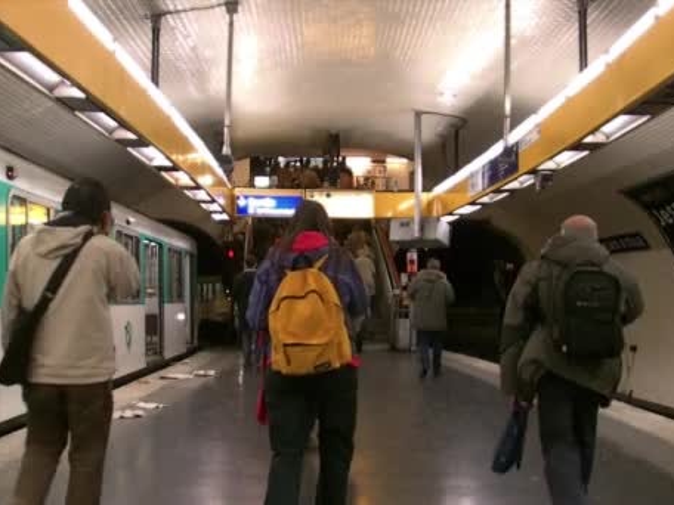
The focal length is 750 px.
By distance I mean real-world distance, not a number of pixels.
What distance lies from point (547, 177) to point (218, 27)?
3992mm

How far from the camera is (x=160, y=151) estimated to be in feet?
21.7

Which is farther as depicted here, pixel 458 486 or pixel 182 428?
pixel 182 428

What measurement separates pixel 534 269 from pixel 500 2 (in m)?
4.93

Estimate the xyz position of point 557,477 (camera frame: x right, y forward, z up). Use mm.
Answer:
(984, 3360, -1004)

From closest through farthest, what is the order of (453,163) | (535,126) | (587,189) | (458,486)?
(458,486) → (535,126) → (587,189) → (453,163)

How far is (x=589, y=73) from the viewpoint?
5871 millimetres

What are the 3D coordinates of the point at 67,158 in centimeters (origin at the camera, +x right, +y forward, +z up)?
(-310, 860, 108)

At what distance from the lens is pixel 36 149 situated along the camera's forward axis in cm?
787

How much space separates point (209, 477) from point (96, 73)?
2.69 metres

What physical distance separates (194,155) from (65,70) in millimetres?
3992

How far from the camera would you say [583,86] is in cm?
604

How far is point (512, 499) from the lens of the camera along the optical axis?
4.28 meters

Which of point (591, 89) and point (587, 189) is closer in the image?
point (591, 89)

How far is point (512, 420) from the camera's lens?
372 cm

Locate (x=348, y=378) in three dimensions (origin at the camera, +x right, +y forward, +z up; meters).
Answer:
(0.05, 3.17, -0.53)

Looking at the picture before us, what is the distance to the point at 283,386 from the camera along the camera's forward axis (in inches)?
124

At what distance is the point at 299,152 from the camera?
17.8 m

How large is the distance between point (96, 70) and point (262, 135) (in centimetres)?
1031

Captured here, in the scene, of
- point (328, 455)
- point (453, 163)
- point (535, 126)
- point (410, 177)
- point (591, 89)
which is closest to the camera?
point (328, 455)

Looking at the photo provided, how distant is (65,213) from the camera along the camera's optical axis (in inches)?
124

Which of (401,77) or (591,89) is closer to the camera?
(591,89)

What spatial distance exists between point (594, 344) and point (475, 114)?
32.2ft
